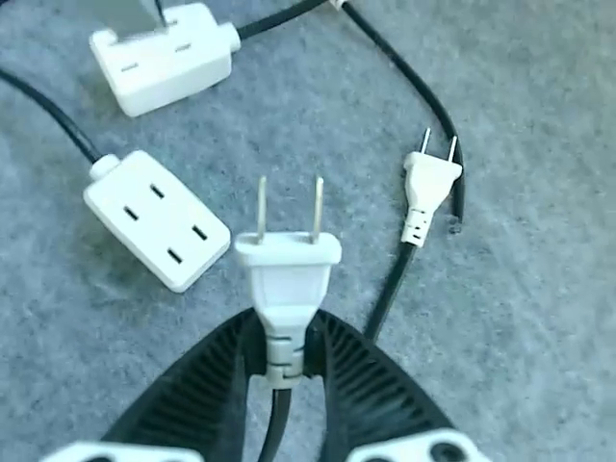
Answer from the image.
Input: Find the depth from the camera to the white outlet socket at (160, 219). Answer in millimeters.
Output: 157 mm
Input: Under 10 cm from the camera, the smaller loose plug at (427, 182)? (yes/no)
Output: No
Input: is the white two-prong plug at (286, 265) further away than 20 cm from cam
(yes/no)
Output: No
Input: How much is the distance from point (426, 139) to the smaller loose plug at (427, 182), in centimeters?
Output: 2.5 cm
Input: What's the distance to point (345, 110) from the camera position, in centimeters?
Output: 19.8 cm
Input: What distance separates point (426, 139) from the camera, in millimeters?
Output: 199 mm
